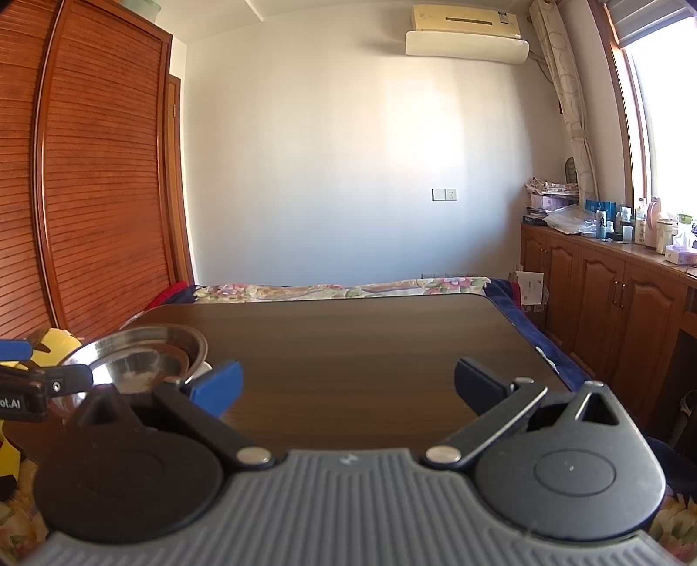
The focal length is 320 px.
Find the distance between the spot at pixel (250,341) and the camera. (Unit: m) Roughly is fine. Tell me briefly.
The depth is 0.4 m.
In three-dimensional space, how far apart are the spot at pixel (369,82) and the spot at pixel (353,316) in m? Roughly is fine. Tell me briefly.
I get 1.9 m.
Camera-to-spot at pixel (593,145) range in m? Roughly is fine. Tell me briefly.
The depth is 1.4 m.
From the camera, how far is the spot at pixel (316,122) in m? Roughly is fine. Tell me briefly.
Its depth is about 1.9 m.
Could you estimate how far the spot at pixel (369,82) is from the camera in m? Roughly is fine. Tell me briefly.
Somewhere near 1.8 m.
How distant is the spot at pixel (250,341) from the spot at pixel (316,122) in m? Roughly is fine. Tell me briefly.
1.9 m or so.
